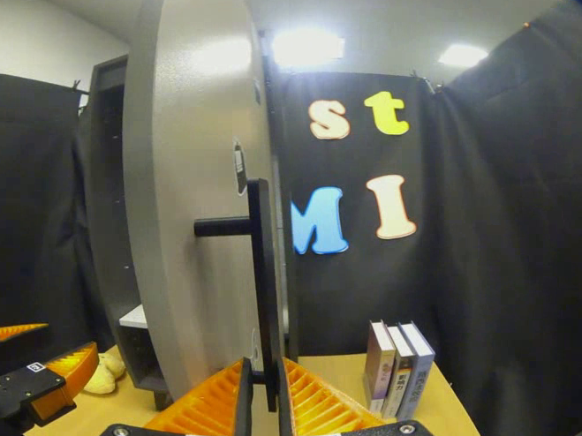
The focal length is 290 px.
Query: Checking: how far is the black vertical door handle at (266, 280) from my camera right now? (in cm)
Result: 12.0
Query: Camera distance of the point at (458, 191)? (in cm)
Result: 87.6
Query: Need depth of the point at (466, 179) from the camera. (in cm)
Result: 88.4
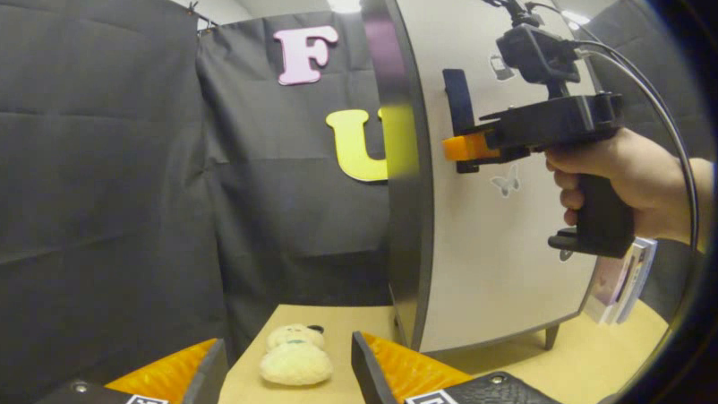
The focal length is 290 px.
Query: Checking: how far is the tall pale grey cabinet door at (514, 259) from my camera right now? (in cm)
Result: 40.3
Query: Camera distance of the small cream plush toy at (294, 358)? (in cm)
Result: 49.8
Query: Need depth of the point at (415, 165) from the camera. (in cm)
Result: 40.6
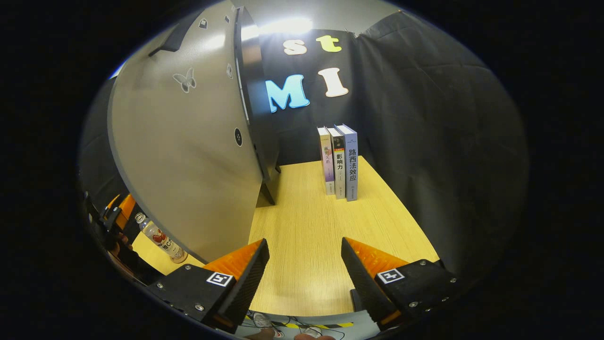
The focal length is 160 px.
Query: Checking: how far is the cabinet door at (188, 165) from my camera right now? (in cm)
Result: 13.1
Query: Camera distance of the point at (224, 98)? (in cm)
Result: 22.5
Query: Need depth of the bench at (306, 245) from the camera. (in cm)
Result: 34.0
